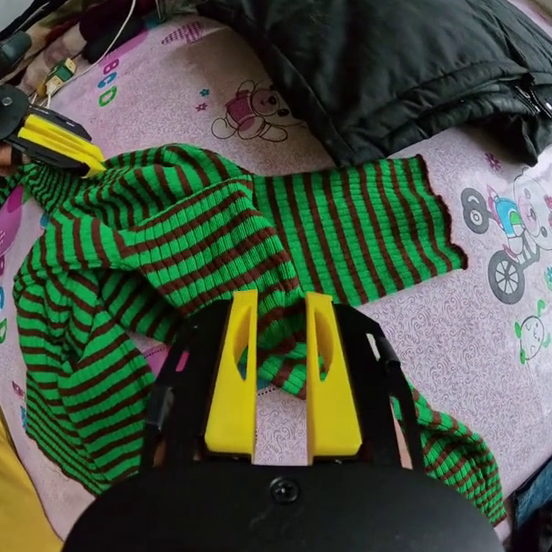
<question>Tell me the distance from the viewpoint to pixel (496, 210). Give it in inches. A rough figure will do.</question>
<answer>8 in</answer>
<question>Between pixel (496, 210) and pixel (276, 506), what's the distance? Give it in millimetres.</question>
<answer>316 mm</answer>
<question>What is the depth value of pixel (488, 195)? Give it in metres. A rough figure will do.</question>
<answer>0.21 m</answer>
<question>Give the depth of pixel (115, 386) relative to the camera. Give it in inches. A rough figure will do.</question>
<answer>8 in</answer>
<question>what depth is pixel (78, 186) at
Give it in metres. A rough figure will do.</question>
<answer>0.26 m</answer>
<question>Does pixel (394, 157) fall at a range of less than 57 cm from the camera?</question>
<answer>Yes</answer>
